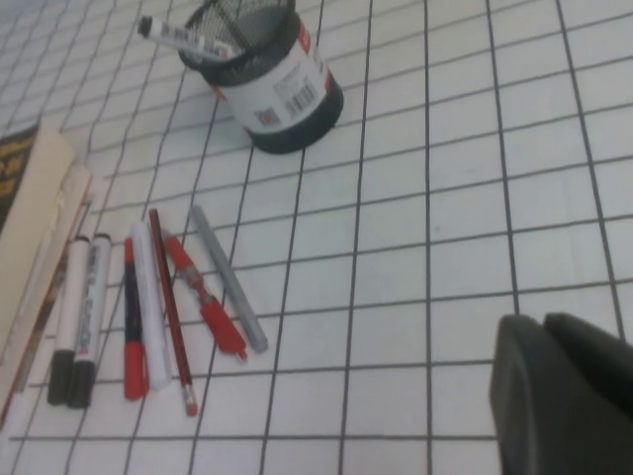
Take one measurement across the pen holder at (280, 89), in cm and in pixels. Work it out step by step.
Real size ≈ 7.2 cm
Opposite edges: (228, 100), (307, 32)
Size in the image = √((307 − 228)² + (100 − 32)²) = 104 px
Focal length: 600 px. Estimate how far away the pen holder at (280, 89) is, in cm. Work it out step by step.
Distance from the camera = focal length × real size ÷ size in the image = 600 × 7.2 ÷ 104 = 41.5 cm
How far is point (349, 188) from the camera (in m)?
0.42
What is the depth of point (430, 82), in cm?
44.0
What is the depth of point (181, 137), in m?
0.54
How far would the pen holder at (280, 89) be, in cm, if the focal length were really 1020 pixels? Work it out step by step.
Distance from the camera = focal length × real size ÷ size in the image = 1020 × 7.2 ÷ 104 = 70.6 cm
